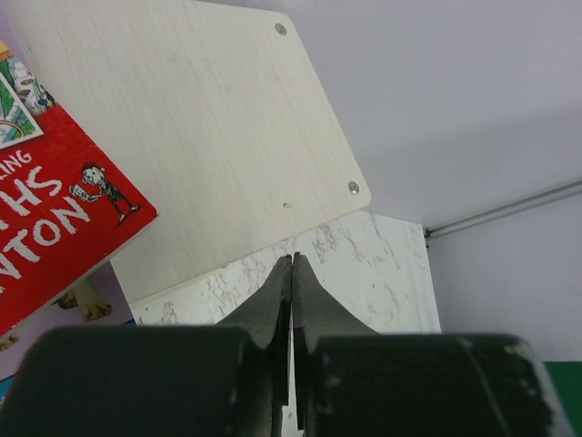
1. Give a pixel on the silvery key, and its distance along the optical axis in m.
No silvery key in view
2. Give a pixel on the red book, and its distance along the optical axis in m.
column 55, row 218, 0.11 metres
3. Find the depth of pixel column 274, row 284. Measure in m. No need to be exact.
~0.11 metres
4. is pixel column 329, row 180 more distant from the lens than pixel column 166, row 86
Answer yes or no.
Yes
